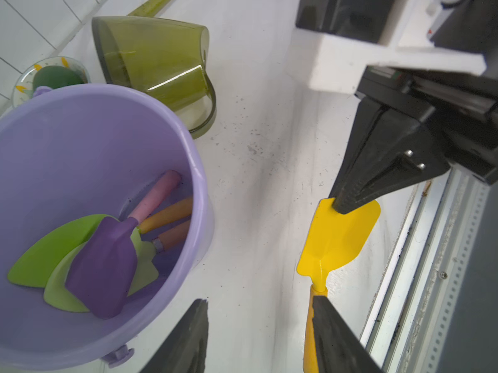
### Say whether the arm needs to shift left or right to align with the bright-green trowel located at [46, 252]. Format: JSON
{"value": "left"}

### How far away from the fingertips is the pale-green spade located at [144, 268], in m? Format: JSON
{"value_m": 0.199}

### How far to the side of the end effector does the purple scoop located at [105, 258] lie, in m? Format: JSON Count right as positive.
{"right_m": -0.149}

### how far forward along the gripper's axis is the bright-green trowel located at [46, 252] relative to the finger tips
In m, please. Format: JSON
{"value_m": 0.090}

